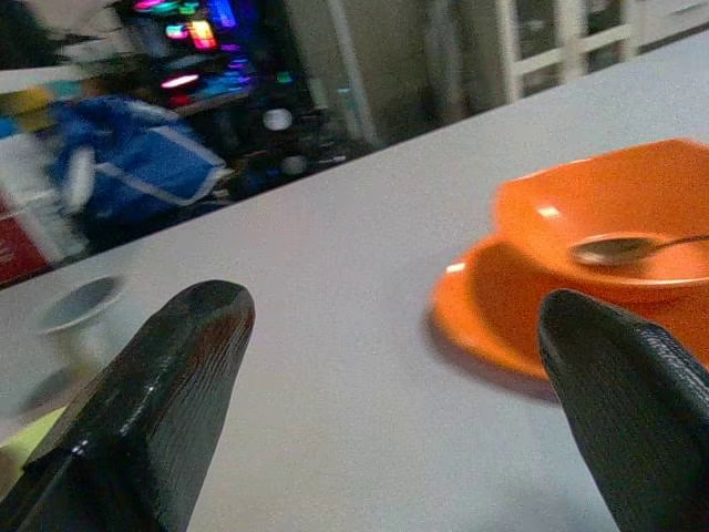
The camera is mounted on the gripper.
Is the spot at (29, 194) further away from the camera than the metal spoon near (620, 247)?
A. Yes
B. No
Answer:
A
